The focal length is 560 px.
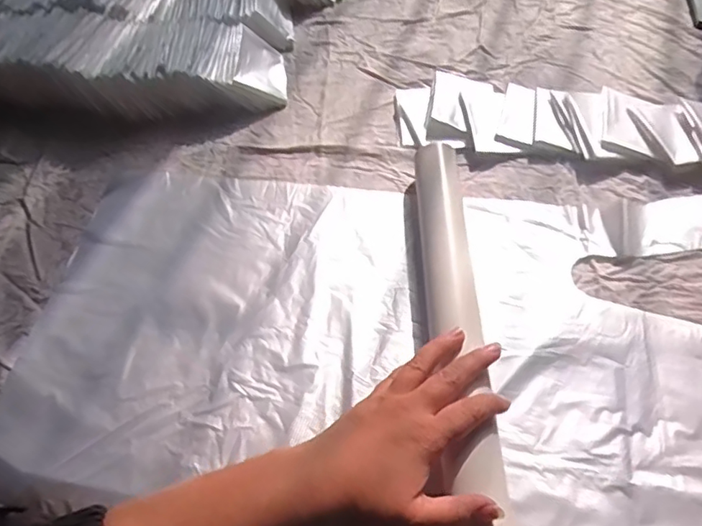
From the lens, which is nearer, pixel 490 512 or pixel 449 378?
pixel 490 512

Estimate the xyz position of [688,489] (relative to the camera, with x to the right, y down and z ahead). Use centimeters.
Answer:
(22.0, 14.8, 37.3)

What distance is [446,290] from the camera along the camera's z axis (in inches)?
17.36

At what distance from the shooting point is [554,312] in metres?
0.452

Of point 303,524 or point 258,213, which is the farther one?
point 258,213

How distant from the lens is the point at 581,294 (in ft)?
1.505

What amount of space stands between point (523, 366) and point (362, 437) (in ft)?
0.510

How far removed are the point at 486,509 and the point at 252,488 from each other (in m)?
0.134

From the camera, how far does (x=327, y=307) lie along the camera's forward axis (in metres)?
0.460

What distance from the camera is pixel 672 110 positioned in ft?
1.834

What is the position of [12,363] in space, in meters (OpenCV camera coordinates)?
(-0.266, 0.079, 0.432)

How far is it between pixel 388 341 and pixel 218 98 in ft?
1.048

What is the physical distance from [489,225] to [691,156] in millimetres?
200

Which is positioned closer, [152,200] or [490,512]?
[490,512]

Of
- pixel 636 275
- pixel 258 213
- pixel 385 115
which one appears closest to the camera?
pixel 636 275

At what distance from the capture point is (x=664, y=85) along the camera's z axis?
600mm

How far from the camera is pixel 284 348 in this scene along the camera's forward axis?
442mm

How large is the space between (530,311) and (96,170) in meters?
0.432

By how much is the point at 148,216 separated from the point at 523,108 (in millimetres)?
385

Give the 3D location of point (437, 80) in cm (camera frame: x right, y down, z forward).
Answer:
(9.1, -19.3, 59.2)

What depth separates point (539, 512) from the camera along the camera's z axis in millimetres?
369

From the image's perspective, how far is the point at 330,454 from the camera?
1.084ft

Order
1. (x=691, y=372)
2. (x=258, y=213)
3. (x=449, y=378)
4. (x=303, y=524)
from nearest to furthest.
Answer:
(x=303, y=524), (x=449, y=378), (x=691, y=372), (x=258, y=213)
